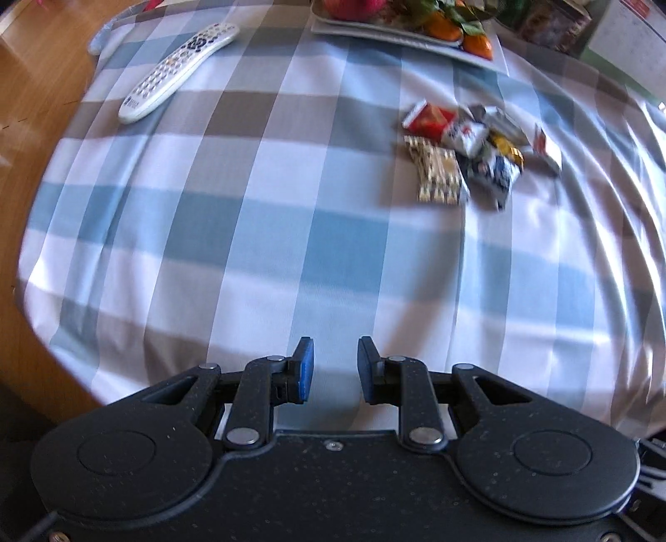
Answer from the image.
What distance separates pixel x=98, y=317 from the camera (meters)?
Maybe 0.229 m.
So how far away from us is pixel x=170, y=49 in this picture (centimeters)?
29.7 cm or so.
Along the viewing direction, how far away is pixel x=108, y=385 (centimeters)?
Around 21.7 cm.
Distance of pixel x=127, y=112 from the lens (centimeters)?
Maybe 24.4 cm.
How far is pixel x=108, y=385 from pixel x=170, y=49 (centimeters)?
approx 41.5 cm
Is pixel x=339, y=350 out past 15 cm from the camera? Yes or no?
yes
